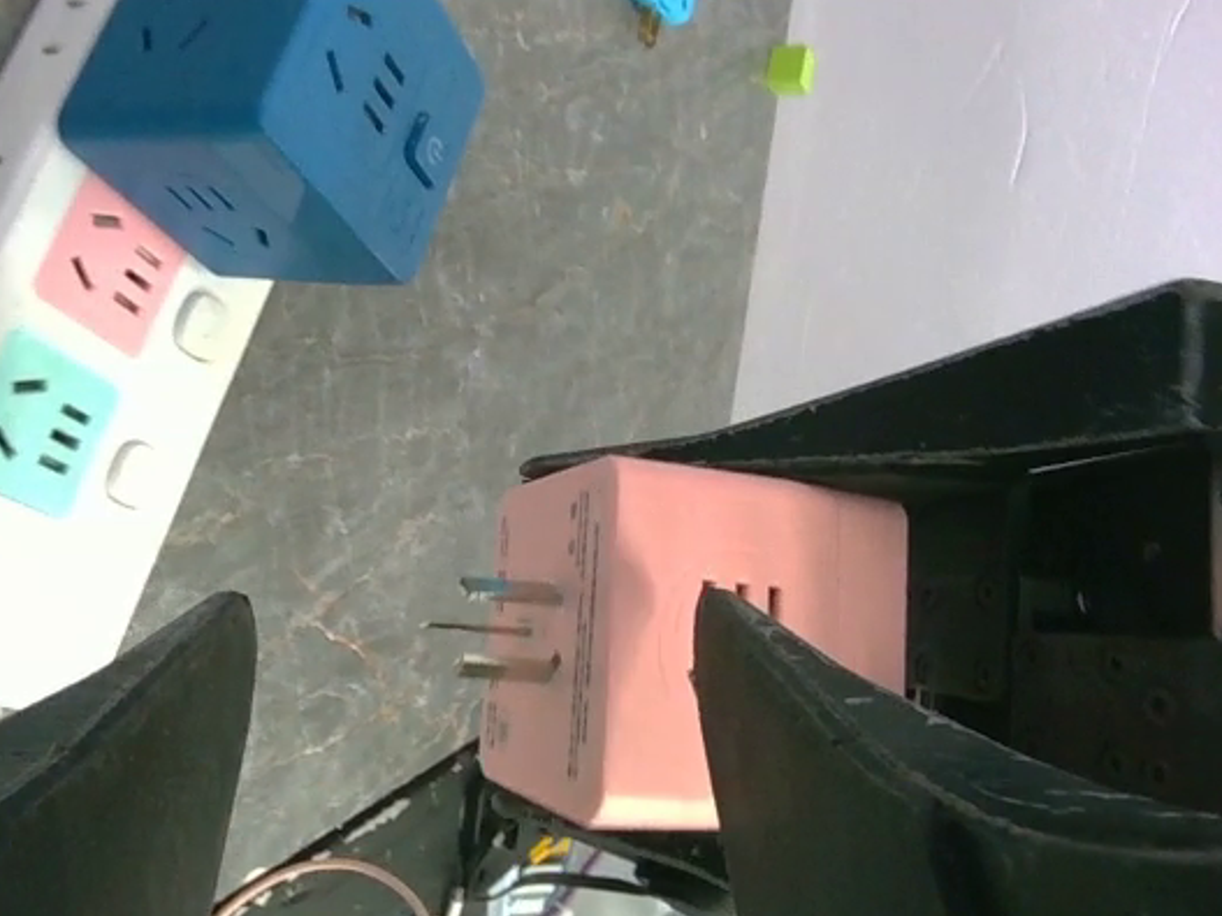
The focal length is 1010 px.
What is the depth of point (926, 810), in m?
0.072
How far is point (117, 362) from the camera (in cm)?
23.6
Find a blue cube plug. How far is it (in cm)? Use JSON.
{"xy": [272, 107], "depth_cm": 18.3}
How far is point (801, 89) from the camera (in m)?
0.697
